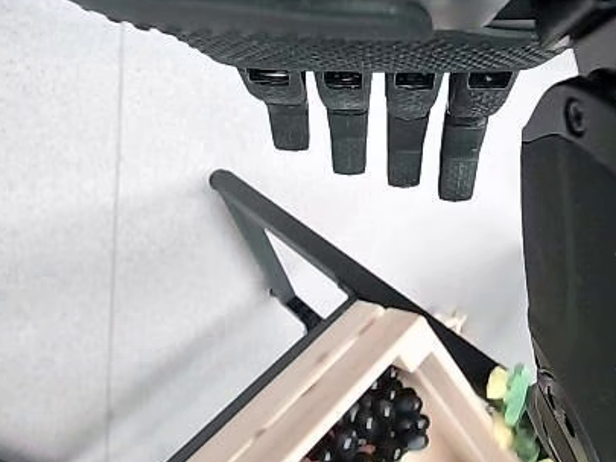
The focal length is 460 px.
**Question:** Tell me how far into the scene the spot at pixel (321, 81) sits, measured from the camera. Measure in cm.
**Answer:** 12.2

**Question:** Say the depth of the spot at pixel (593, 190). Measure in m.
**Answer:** 0.059

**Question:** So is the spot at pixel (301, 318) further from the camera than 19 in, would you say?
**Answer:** Yes

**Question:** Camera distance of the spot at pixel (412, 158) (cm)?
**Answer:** 16.7

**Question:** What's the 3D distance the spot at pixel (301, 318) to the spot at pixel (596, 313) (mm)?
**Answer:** 730

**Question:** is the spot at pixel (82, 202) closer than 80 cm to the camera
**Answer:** Yes

